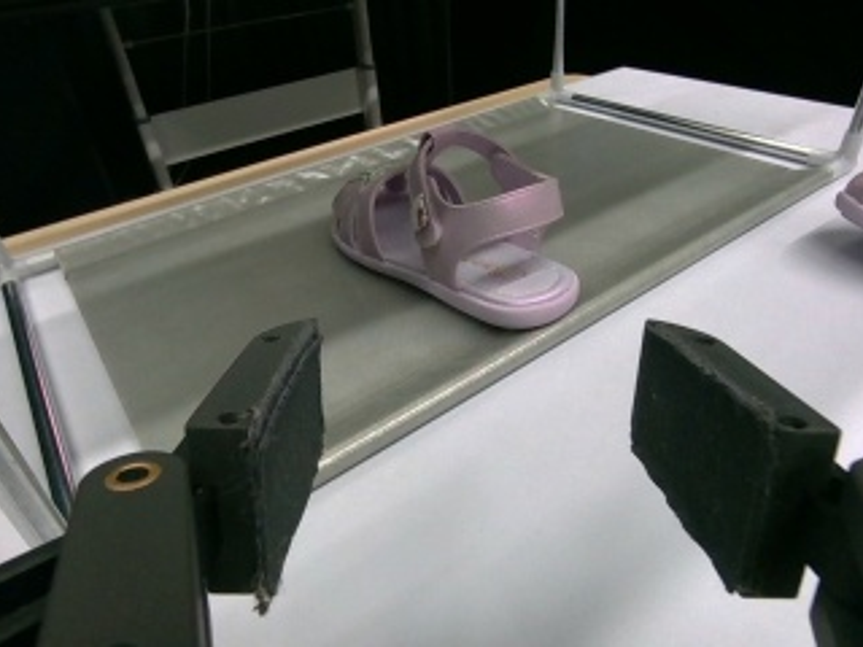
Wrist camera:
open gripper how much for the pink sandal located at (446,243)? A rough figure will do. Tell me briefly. Maybe 81 millimetres.
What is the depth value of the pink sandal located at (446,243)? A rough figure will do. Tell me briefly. 260 millimetres.
